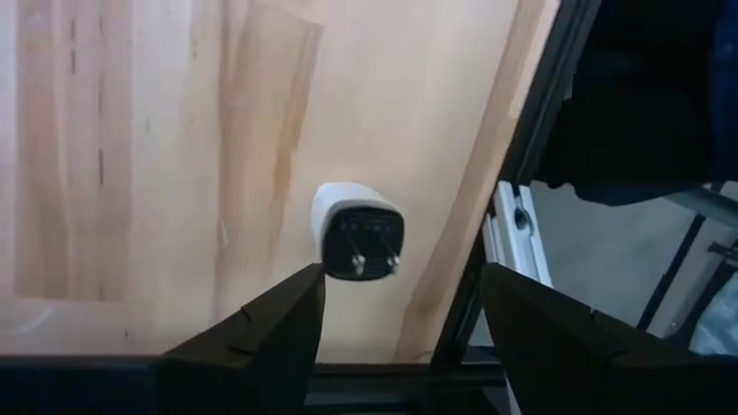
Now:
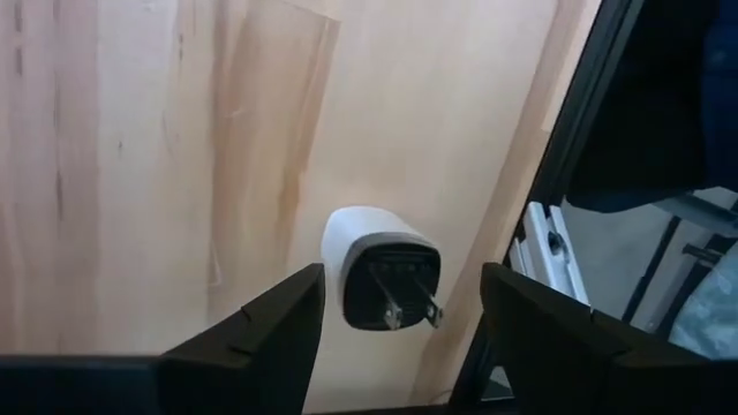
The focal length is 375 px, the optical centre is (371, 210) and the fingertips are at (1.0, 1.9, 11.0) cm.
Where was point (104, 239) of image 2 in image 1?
[135, 205]
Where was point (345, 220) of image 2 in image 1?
[327, 191]
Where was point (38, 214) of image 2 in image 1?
[85, 184]
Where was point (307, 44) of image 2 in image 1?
[296, 46]
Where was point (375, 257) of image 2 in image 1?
[346, 218]
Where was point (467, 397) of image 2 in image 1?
[448, 359]
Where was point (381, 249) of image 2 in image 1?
[352, 211]
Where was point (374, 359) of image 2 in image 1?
[357, 314]
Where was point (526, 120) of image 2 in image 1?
[494, 107]
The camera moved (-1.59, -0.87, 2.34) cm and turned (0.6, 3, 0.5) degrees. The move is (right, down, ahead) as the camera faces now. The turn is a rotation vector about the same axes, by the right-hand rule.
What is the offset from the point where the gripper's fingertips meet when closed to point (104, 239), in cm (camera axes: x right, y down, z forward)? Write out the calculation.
Match in image 1: (135, 205)
Lens distortion: small
Corrected for the turn = (135, 205) rotated by (-0.6, -3, -0.5) degrees = (107, 211)
Parallax in y = 211 - 239 = -28 px
Pixels from centre = 211 - 210 = 1 px
Depth = (focal length * move down - pixels from centre * move ahead) / parallax = (375 * (-0.87) - 1 * 2.34) / (-28) = (-326.25 - 2.34) / (-28) = -328.59 / (-28) = 11.7 cm
Right of the camera ~ -8.5 cm
Down from the camera ~ 0.9 cm
From the fingertips = (right, down, depth) - fingertips = (-8.5, 0.9, 11.7) - (1.0, 1.9, 11.0) = (-9.5, -1.0, 0.7) cm
Between the fingers? no
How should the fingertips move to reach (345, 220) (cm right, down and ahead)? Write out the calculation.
Match in image 1: (327, 191)
Lens distortion: small
Corrected for the turn = (327, 191) rotated by (-0.6, -3, -0.5) degrees = (307, 195)
Parallax in x = 307 - 345 = -38 px
Pixels from centre = 307 - 371 = -64 px
Depth = (focal length * move right - pixels from centre * move ahead) / parallax = (375 * (-1.59) - (-64) * 2.34) / (-38) = (-596.25 - (-149.76)) / (-38) = -446.49 / (-38) = 11.7 cm
Right of the camera = (x - centre x) * depth / focal length = (345 - 371) * 11.7 / 375 = -0.8 cm
Down from the camera = (y - centre y) * depth / focal length = (220 - 210) * 11.7 / 375 = 0.3 cm
From the fingertips = (right, down, depth) - fingertips = (-0.8, 0.3, 11.7) - (1.0, 1.9, 11.0) = (-1.8, -1.6, 0.7) cm
Between the fingers? maybe
